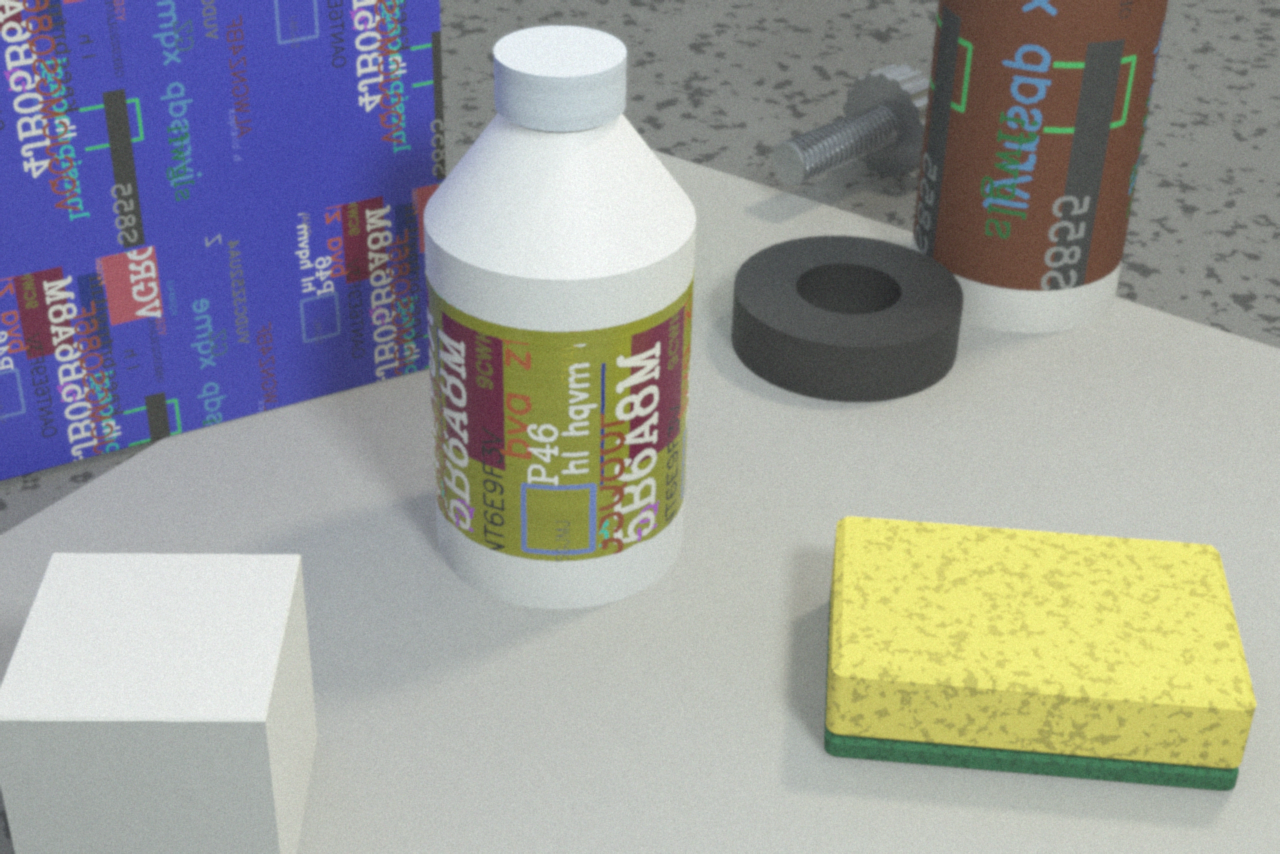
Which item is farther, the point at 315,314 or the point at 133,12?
the point at 315,314

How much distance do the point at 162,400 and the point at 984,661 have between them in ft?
0.795

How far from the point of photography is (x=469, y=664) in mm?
465

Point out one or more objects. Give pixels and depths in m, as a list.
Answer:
- bottle [559, 336]: 0.440 m
- sponge [1035, 654]: 0.431 m

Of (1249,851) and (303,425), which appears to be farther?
(303,425)

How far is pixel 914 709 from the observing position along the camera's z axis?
1.409 feet

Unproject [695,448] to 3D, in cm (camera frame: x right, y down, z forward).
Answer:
(1.6, 0.6, 54.6)

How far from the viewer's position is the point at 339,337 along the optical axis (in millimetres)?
556

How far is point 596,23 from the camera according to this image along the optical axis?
81.7cm

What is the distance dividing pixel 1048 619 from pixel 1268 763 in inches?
2.37

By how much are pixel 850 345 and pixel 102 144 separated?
0.701 feet

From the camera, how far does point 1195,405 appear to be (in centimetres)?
57.1

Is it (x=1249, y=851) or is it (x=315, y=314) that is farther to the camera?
(x=315, y=314)

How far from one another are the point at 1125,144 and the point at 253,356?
264 millimetres

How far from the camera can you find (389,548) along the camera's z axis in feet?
1.651

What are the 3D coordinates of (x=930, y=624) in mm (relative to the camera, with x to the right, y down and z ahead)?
(66, 45, 439)

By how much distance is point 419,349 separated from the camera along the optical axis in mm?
572

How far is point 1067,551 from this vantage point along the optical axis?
46.4 cm
